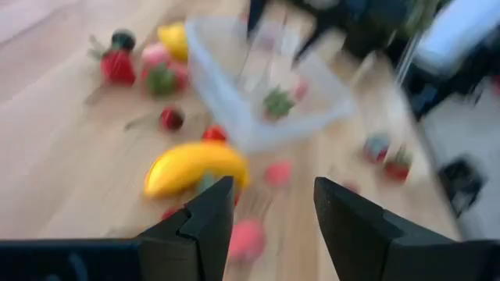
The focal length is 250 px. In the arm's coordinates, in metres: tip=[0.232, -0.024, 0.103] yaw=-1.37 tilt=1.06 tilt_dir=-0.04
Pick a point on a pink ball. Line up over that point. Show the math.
Pink ball: pixel (247, 243)
Going straight down, the gripper lands at: (212, 250)
Gap right in the picture: about 0.027 m
Gap up in the picture: about 0.009 m
Picture right, in the arm's axes = (cos(yaw), sin(yaw)) = (cos(-1.37), sin(-1.37)) = (0.199, -0.980)
Picture up, in the arm's axes = (-sin(yaw), cos(yaw)) = (0.980, 0.199)
Move = gap right * picture right + gap up * picture up = 0.027 * (0.199, -0.980) + 0.009 * (0.980, 0.199) = (0.014, -0.025) m
Goal = tip + move = (0.232, -0.024) + (0.014, -0.025) = (0.246, -0.049) m
Distance to move = sqrt(0.014^2 + (-0.025)^2) = 0.029 m
Lined up before moving (within 0.02 m)? 0.029 >= 0.02, so no
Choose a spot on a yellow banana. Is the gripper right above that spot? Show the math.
Yellow banana: pixel (195, 158)
Going straight down, the gripper lands at: (212, 250)
Gap right in the picture: about -0.025 m
Gap up in the picture: about 0.065 m
Picture right, in the arm's axes = (cos(yaw), sin(yaw)) = (cos(-1.37), sin(-1.37)) = (0.199, -0.980)
Picture up, in the arm's axes = (-sin(yaw), cos(yaw)) = (0.980, 0.199)
Move = gap right * picture right + gap up * picture up = -0.025 * (0.199, -0.980) + 0.065 * (0.980, 0.199) = (0.059, 0.037) m
Goal = tip + move = (0.232, -0.024) + (0.059, 0.037) = (0.291, 0.013) m
Distance to move = sqrt(0.059^2 + 0.037^2) = 0.070 m
Lined up (within 0.02 m)? 0.070 >= 0.02, so no
